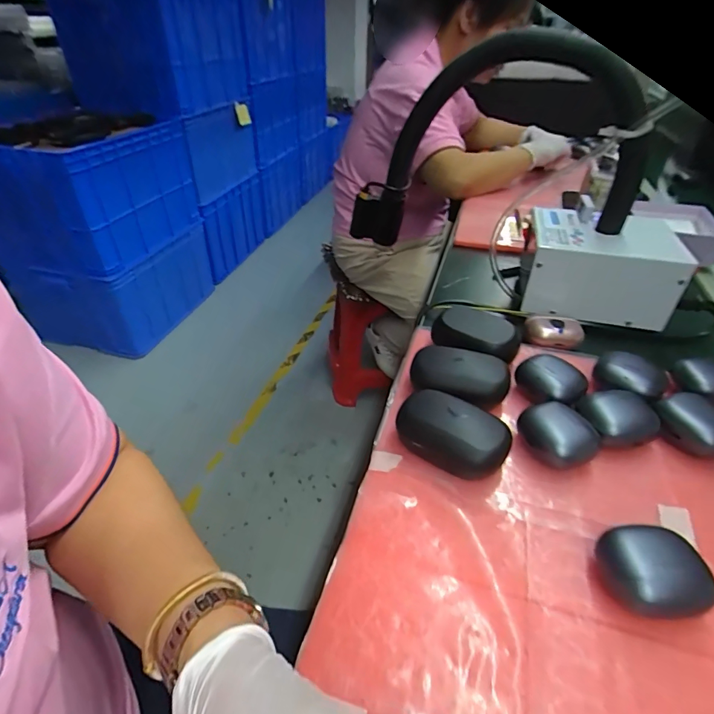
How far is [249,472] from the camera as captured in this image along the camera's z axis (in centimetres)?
117.9

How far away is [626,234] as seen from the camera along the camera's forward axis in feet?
1.523

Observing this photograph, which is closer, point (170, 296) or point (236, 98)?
point (170, 296)

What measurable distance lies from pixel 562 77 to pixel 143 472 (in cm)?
127.5

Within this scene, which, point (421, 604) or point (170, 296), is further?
point (170, 296)

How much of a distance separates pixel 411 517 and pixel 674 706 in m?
0.161

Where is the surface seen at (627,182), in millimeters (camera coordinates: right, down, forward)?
(280, -180, 435)

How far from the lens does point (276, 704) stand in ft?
0.546

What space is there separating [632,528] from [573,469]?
6.4cm

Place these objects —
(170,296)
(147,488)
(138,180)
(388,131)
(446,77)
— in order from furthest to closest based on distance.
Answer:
1. (170,296)
2. (138,180)
3. (388,131)
4. (446,77)
5. (147,488)

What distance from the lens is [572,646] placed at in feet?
0.763

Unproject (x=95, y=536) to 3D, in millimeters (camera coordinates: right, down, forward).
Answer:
(-162, 111, 260)

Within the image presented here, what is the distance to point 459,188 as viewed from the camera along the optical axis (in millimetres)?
791

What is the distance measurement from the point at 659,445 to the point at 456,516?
0.591 feet

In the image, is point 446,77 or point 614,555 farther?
point 446,77

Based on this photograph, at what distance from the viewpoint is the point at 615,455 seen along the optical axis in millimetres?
332

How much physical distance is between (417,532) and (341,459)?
941 millimetres

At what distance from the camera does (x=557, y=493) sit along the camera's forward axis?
12.12 inches

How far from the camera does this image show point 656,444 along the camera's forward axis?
0.334 m

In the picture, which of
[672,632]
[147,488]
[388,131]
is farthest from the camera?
[388,131]

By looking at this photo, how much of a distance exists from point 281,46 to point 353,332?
1822mm

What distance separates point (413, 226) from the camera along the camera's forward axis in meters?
1.050

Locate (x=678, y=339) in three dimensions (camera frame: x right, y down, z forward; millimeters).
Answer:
(357, -19, 465)
